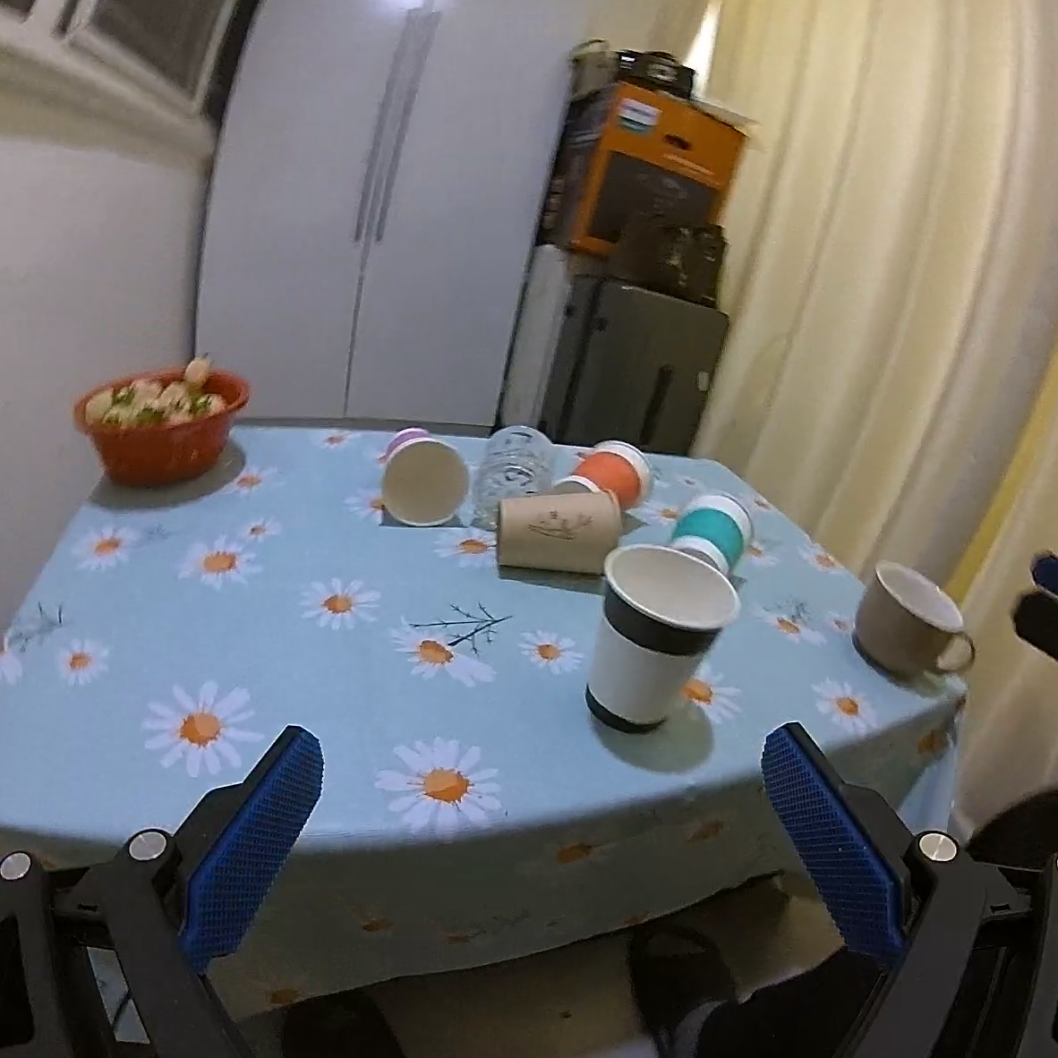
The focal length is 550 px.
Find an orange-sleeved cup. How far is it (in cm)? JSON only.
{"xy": [620, 469], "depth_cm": 50.8}
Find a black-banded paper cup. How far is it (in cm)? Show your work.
Position in the image: (689, 590)
Edges: (651, 730), (677, 551)
Apparent size = sqrt((677 - 651)^2 + (730 - 551)^2) = 181 px
Physical size ≈ 10.5 cm
Depth = focal length * physical size / apparent size = 550 * 10.5 / 181 = 31.9 cm
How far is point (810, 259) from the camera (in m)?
1.07
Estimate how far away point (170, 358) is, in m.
1.19
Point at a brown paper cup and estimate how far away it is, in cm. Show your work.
Position in the image: (566, 533)
Edges: (498, 533), (621, 533)
Apparent size = 621 - 498 = 123 px
Physical size ≈ 9.2 cm
Depth = focal length * physical size / apparent size = 550 * 9.2 / 123 = 41.1 cm
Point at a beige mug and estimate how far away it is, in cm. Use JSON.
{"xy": [908, 622], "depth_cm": 39.1}
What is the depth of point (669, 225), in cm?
117.5
